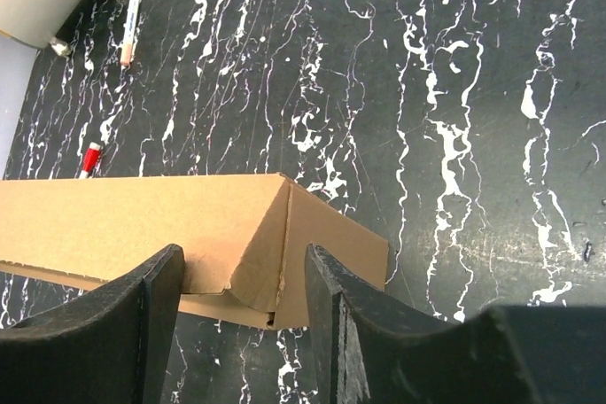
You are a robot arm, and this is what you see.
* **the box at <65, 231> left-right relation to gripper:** left
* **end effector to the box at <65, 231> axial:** 3.9cm
